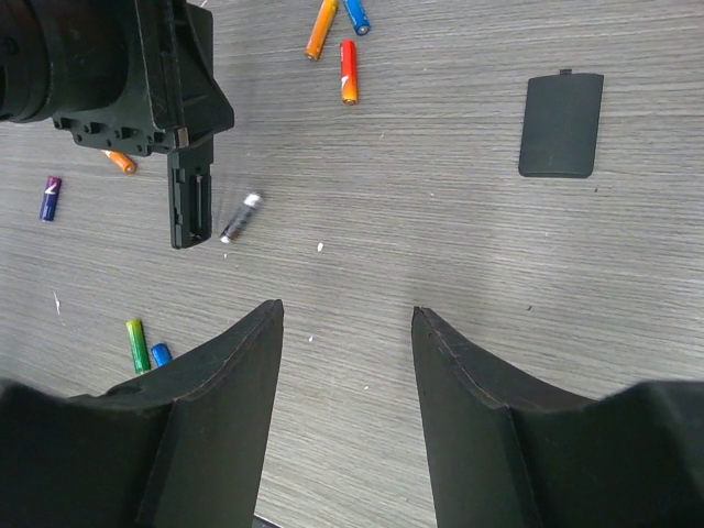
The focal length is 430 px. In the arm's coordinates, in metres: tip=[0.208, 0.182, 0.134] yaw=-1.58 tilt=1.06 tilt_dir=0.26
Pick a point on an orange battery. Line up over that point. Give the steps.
Orange battery: pixel (348, 52)
Where the gripper would land: (434, 318)
Offset right in the picture ~ -0.052 m
Offset up in the picture ~ 0.177 m
Picture right, in the arm's axes = (cos(yaw), sin(yaw)) = (cos(-1.58), sin(-1.58)) = (-0.009, -1.000)
Picture up, in the arm's axes = (-sin(yaw), cos(yaw)) = (1.000, -0.009)
Move = offset right * picture right + offset up * picture up = -0.052 * (-0.009, -1.000) + 0.177 * (1.000, -0.009) = (0.177, 0.050) m
New position = tip + move = (0.208, 0.182) + (0.177, 0.050) = (0.385, 0.232) m
Length of the move = sqrt(0.177**2 + 0.050**2) = 0.184 m
Lined up already (within 0.02 m)? 0.184 >= 0.02, so no
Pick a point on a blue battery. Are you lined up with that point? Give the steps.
Blue battery: pixel (360, 22)
Where the gripper would land: (434, 318)
Offset right in the picture ~ -0.043 m
Offset up in the picture ~ 0.196 m
Picture right, in the arm's axes = (cos(yaw), sin(yaw)) = (cos(-1.58), sin(-1.58)) = (-0.009, -1.000)
Picture up, in the arm's axes = (-sin(yaw), cos(yaw)) = (1.000, -0.009)
Move = offset right * picture right + offset up * picture up = -0.043 * (-0.009, -1.000) + 0.196 * (1.000, -0.009) = (0.196, 0.041) m
New position = tip + move = (0.208, 0.182) + (0.196, 0.041) = (0.404, 0.223) m
Length of the move = sqrt(0.196**2 + 0.041**2) = 0.200 m
Lined up (within 0.02 m)? 0.200 >= 0.02, so no
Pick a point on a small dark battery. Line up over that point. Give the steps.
Small dark battery: pixel (250, 206)
Where the gripper would land: (434, 318)
Offset right in the picture ~ -0.135 m
Offset up in the picture ~ 0.082 m
Picture right, in the arm's axes = (cos(yaw), sin(yaw)) = (cos(-1.58), sin(-1.58)) = (-0.009, -1.000)
Picture up, in the arm's axes = (-sin(yaw), cos(yaw)) = (1.000, -0.009)
Move = offset right * picture right + offset up * picture up = -0.135 * (-0.009, -1.000) + 0.082 * (1.000, -0.009) = (0.083, 0.134) m
New position = tip + move = (0.208, 0.182) + (0.083, 0.134) = (0.291, 0.316) m
Length of the move = sqrt(0.083**2 + 0.134**2) = 0.158 m
Lined up already (within 0.02 m)? 0.158 >= 0.02, so no
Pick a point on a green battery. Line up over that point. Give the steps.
Green battery: pixel (140, 358)
Where the gripper would land: (434, 318)
Offset right in the picture ~ -0.233 m
Offset up in the picture ~ -0.033 m
Picture right, in the arm's axes = (cos(yaw), sin(yaw)) = (cos(-1.58), sin(-1.58)) = (-0.009, -1.000)
Picture up, in the arm's axes = (-sin(yaw), cos(yaw)) = (1.000, -0.009)
Move = offset right * picture right + offset up * picture up = -0.233 * (-0.009, -1.000) + (-0.033) * (1.000, -0.009) = (-0.031, 0.233) m
New position = tip + move = (0.208, 0.182) + (-0.031, 0.233) = (0.177, 0.415) m
Length of the move = sqrt((-0.031)**2 + 0.233**2) = 0.235 m
Lined up already (within 0.02 m)? 0.235 >= 0.02, so no
